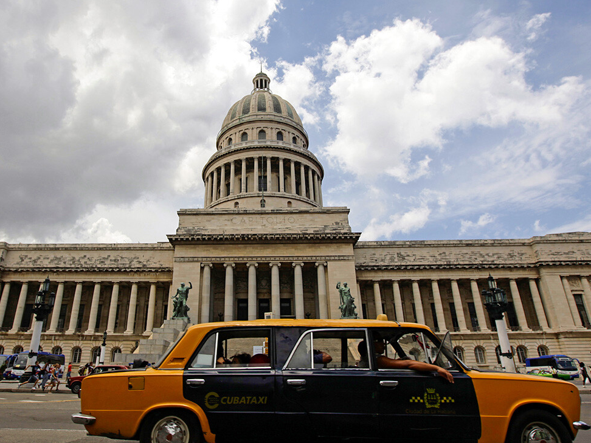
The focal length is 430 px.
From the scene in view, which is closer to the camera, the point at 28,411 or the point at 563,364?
the point at 28,411

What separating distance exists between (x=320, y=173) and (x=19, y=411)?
54168 millimetres

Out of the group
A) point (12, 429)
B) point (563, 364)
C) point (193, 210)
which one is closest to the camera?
point (12, 429)

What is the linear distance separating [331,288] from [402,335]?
3344 centimetres

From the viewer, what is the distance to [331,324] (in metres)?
6.19

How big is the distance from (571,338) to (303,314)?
2679cm

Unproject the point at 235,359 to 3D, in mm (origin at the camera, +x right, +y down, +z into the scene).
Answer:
(-891, 2035, 6311)

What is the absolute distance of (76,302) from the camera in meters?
44.3

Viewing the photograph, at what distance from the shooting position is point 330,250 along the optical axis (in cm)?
4087

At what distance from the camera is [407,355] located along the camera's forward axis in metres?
6.47

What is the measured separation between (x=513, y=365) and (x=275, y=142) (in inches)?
1606

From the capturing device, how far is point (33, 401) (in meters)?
16.2

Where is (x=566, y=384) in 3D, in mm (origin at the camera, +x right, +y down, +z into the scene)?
(3694, 2220, 6044)

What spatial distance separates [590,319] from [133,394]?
50.5 meters

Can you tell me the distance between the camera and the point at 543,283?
152ft

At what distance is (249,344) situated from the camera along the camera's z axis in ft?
19.5

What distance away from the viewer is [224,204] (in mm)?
56036

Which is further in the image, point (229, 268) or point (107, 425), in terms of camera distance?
point (229, 268)

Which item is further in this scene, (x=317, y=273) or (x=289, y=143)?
(x=289, y=143)

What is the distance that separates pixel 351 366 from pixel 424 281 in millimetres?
42784

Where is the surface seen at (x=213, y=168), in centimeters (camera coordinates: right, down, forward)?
(-1190, -771, 6087)

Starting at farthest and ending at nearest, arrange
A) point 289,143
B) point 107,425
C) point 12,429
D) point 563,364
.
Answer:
1. point 289,143
2. point 563,364
3. point 12,429
4. point 107,425

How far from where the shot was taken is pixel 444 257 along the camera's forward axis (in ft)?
155
